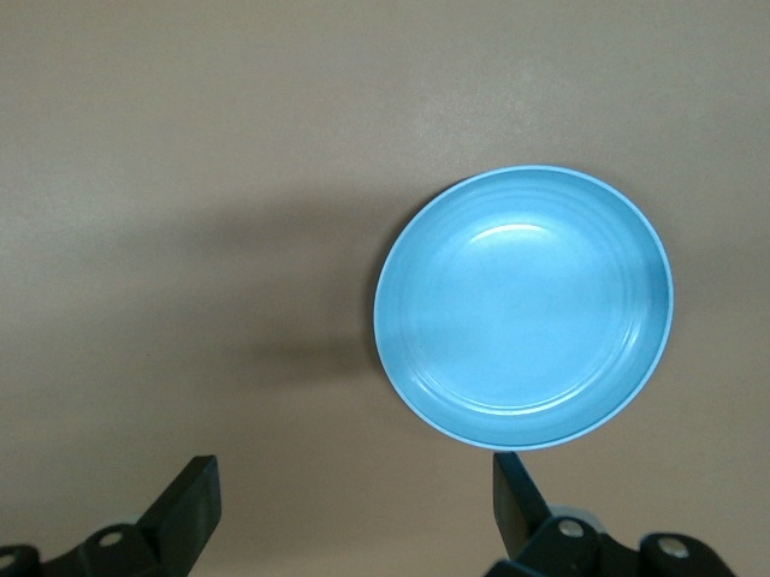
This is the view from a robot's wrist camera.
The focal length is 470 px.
- the blue plate physical width (m): 0.195
